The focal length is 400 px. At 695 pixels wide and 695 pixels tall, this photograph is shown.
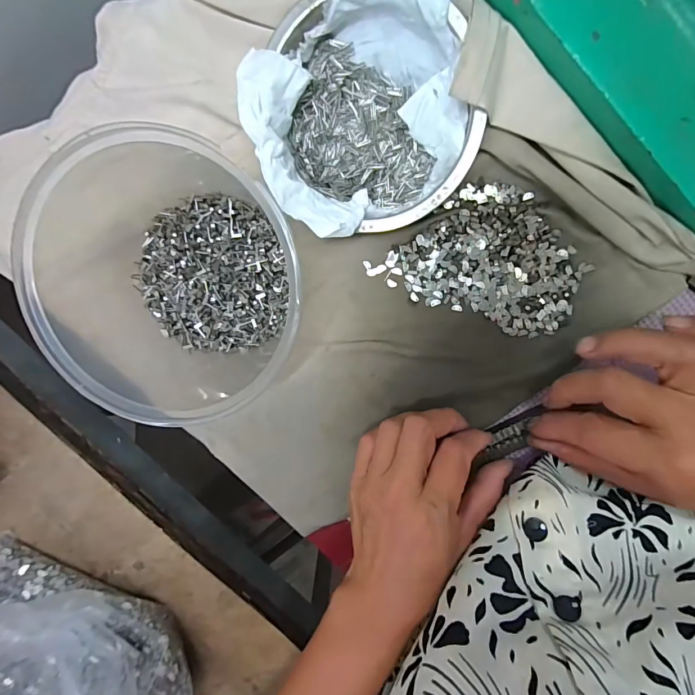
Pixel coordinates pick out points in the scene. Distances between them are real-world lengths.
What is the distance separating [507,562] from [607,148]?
0.224m

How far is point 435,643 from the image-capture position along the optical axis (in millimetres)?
193

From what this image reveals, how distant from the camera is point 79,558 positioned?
300mm

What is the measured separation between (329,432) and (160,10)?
0.278 m

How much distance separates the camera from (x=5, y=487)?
0.976 ft

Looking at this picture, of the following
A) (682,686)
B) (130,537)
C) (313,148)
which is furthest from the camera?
(130,537)

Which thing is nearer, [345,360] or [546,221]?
[546,221]

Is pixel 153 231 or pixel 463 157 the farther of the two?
pixel 153 231

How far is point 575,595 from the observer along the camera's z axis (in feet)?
0.640

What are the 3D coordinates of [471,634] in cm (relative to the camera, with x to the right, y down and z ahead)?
(6.1, 13.7, 19.1)

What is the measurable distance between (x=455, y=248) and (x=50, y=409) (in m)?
0.292

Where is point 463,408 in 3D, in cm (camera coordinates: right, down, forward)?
(8.0, 4.1, 26.4)

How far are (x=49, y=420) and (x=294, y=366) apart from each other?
0.168 metres

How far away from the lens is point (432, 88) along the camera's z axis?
0.218 metres

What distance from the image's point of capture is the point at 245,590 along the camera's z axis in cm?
29.9

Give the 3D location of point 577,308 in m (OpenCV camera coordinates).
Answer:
(0.143, -0.024, 0.237)

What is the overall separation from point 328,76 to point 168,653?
0.380m

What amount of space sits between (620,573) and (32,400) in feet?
1.219

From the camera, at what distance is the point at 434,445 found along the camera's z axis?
8.93 inches

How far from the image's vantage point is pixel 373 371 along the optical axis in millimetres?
267

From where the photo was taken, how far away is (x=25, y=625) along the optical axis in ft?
0.861

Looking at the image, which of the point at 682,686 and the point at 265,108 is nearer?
the point at 682,686

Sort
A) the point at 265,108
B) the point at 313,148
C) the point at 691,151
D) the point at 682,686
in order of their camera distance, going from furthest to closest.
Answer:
the point at 313,148
the point at 265,108
the point at 691,151
the point at 682,686
